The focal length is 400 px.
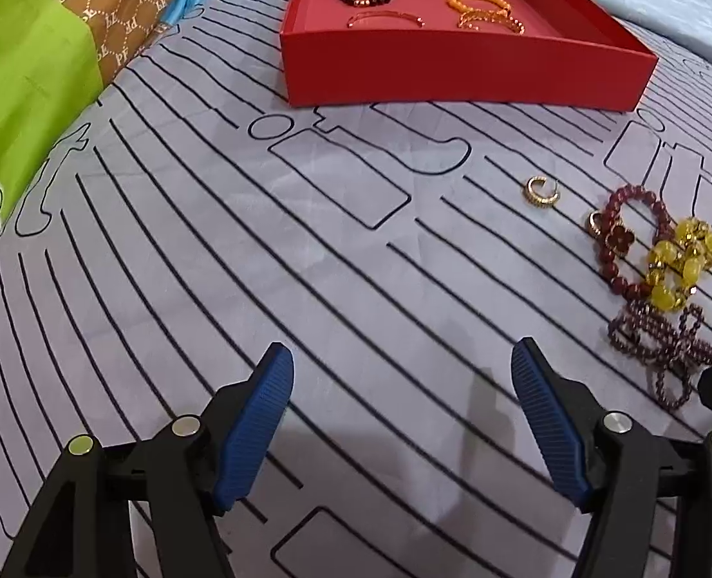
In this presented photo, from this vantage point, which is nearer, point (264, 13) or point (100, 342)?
point (100, 342)

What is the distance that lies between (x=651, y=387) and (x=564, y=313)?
0.053m

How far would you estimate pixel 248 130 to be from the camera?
0.203 m

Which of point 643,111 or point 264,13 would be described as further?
point 264,13

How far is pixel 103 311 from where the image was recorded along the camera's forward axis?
0.500 ft

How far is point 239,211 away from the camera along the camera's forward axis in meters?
0.176

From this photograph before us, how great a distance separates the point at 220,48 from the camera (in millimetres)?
254

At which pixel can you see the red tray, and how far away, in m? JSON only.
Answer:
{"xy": [463, 74], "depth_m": 0.192}

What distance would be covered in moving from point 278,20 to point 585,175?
0.277 metres

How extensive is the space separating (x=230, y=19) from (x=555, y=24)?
0.305 m

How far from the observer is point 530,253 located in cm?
16.3

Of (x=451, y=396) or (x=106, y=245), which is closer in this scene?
(x=451, y=396)

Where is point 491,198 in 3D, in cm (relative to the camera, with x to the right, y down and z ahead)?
(6.4, -4.2, 17.7)

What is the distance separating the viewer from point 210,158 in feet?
0.634

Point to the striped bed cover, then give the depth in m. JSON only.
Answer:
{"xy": [205, 273], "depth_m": 0.162}

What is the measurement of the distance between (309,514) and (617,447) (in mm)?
97

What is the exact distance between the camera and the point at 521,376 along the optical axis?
108 mm

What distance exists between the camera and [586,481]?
0.061 m

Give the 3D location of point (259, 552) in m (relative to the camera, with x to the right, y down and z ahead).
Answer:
(-0.035, 0.090, 0.111)
